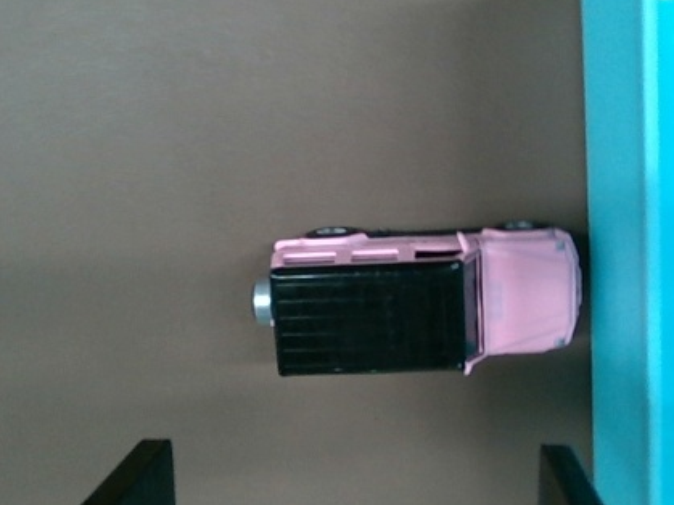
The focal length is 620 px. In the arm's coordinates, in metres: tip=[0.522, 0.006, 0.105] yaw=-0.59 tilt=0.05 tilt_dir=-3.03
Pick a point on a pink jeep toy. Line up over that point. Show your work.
Pink jeep toy: at (354, 299)
Spot straight below the gripper: (377, 375)
Gap right in the image ≈ -0.007 m
Gap up in the image ≈ 0.028 m
Image right, in the arm's axes = (cos(yaw), sin(yaw)) = (cos(-0.59), sin(-0.59)) = (0.831, -0.556)
Image up, in the arm's axes = (-sin(yaw), cos(yaw)) = (0.556, 0.831)
Move = gap right * image right + gap up * image up = -0.007 * (0.831, -0.556) + 0.028 * (0.556, 0.831) = (0.010, 0.027) m
Goal = tip + move = (0.522, 0.006) + (0.010, 0.027) = (0.532, 0.033) m
Distance to move = sqrt(0.010^2 + 0.027^2) = 0.029 m
Already lined up (within 0.02 m)? 0.029 >= 0.02, so no
